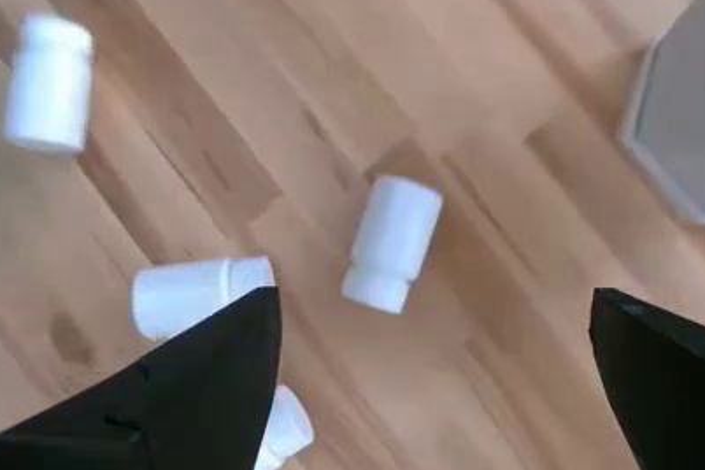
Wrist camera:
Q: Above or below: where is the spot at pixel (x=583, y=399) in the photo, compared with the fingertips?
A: Below.
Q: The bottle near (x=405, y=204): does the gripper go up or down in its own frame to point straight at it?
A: Down.
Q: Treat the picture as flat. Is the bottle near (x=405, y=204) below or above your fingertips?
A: Above.
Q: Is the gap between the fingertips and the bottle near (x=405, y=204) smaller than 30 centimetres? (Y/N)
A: Y.
